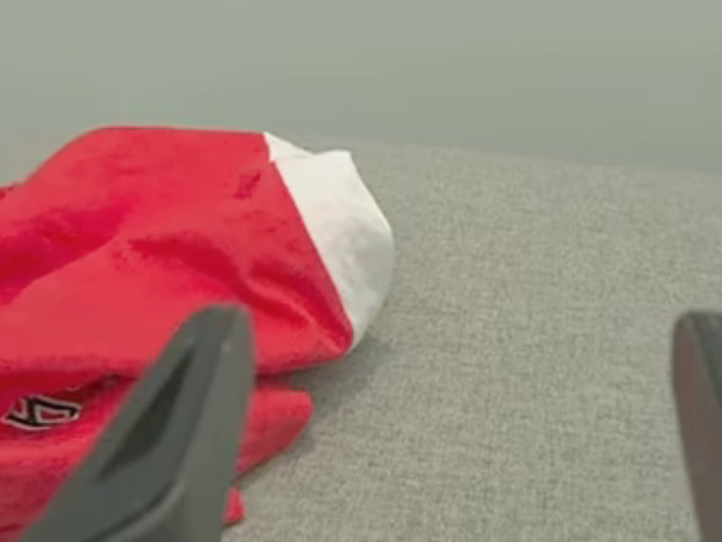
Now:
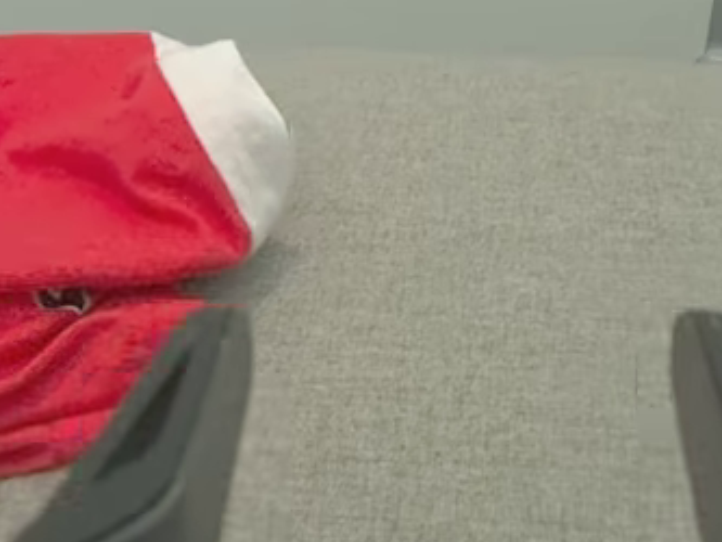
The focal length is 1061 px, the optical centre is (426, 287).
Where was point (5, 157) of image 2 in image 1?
[127, 244]
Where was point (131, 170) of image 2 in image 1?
[247, 266]
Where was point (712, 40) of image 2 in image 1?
out of view
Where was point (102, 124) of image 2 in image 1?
[223, 221]
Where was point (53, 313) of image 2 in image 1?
hidden
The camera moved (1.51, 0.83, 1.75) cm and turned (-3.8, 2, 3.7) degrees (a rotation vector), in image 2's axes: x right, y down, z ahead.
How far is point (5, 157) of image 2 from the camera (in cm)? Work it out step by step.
Match in image 1: (127, 244)
Lens distortion: small
Without the rotation = (127, 244) rotated by (3.8, -2, -3.7) degrees = (81, 193)
Parallax in x = 81 - 5 = 76 px
Pixels from centre = 81 - 426 = -345 px
Depth = (focal length * move right - pixels from centre * move ahead) / parallax = (1061 * 1.51 - (-345) * 1.75) / 76 = (1602.11 - (-603.75)) / 76 = 2205.86 / 76 = 29.0 cm
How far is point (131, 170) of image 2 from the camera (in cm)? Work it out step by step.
Match in image 1: (247, 266)
Lens distortion: small
Without the rotation = (247, 266) rotated by (3.8, -2, -3.7) degrees = (205, 208)
Parallax in x = 205 - 131 = 74 px
Pixels from centre = 205 - 426 = -221 px
Depth = (focal length * move right - pixels from centre * move ahead) / parallax = (1061 * 1.51 - (-221) * 1.75) / 74 = (1602.11 - (-386.75)) / 74 = 1988.86 / 74 = 26.9 cm
